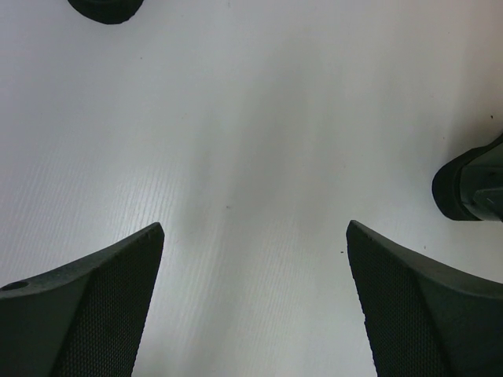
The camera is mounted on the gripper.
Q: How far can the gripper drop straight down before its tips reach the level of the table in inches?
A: 6.9 in
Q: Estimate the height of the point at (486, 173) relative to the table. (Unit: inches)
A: 2.6 in
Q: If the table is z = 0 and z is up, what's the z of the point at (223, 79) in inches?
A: 0.0 in
